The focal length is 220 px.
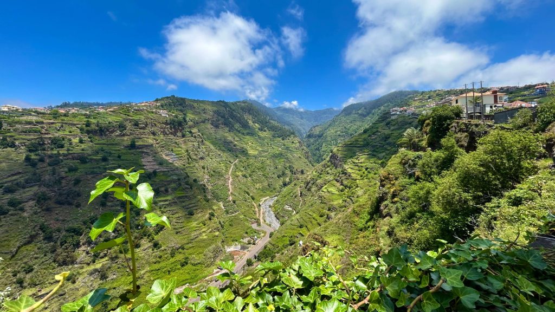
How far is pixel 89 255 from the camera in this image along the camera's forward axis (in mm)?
59625

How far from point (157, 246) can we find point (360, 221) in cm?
6116

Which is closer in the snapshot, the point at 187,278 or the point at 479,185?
the point at 479,185

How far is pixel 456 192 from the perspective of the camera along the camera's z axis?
1385 cm

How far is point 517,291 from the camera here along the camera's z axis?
167 cm

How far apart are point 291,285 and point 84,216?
286ft

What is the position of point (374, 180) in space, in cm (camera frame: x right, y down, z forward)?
(2297, 582, 5138)

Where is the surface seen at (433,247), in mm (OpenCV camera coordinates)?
(10118, 5909, 14078)

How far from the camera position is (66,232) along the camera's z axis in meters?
59.5

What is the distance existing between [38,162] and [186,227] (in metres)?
51.7

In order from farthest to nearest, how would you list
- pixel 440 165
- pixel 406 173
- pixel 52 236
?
pixel 52 236 > pixel 406 173 > pixel 440 165

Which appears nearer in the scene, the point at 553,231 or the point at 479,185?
the point at 553,231

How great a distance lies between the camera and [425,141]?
31953mm

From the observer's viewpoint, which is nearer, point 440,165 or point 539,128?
point 539,128

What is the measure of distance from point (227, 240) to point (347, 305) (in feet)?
276

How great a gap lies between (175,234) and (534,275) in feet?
268

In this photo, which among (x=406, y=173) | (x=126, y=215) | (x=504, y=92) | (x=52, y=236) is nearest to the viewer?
(x=126, y=215)

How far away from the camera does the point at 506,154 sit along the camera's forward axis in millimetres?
12625

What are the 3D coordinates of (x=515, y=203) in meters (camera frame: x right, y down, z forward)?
(11.73, 2.34, 10.73)

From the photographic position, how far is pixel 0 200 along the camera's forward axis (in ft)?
191

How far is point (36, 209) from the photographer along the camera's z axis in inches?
2383

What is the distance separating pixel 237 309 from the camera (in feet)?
5.82

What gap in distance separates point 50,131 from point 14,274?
52215mm
